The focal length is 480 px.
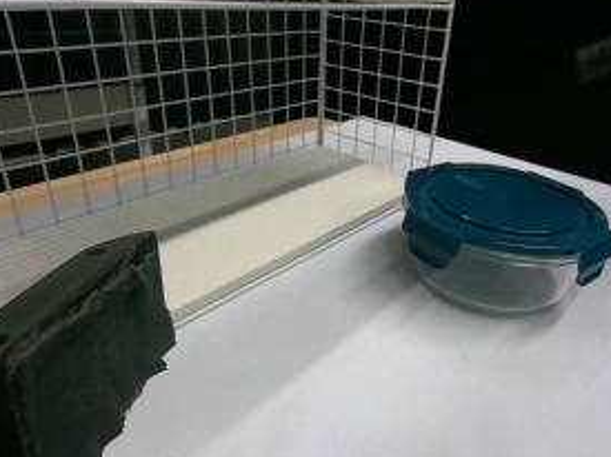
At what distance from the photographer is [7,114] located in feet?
1.447

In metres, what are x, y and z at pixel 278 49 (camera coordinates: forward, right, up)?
(0.633, -0.032, 0.231)

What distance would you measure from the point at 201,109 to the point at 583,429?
0.497m

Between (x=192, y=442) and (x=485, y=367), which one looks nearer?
(x=192, y=442)

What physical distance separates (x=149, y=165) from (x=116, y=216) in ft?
0.403

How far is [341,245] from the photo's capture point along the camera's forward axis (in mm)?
417

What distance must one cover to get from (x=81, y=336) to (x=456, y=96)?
2.857 feet

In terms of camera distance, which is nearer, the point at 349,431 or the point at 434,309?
the point at 349,431

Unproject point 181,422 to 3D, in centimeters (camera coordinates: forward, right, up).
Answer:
(25.3, -6.3, -10.0)

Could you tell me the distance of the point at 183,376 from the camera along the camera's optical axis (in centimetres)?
28.2

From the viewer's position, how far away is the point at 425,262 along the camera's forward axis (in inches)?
13.39

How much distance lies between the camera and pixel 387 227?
0.446 m

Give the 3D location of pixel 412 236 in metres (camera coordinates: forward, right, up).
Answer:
(0.334, 0.076, -0.005)

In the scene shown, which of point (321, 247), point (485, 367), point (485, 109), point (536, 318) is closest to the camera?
point (485, 367)

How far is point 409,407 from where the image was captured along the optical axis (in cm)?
26.2

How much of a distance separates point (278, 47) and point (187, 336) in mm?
442

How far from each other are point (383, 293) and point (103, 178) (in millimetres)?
306

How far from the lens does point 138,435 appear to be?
246 millimetres

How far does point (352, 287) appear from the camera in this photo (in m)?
0.362

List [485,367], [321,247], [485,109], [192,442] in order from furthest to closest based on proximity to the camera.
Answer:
[485,109] → [321,247] → [485,367] → [192,442]

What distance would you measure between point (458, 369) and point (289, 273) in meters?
0.147

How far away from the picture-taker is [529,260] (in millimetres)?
291
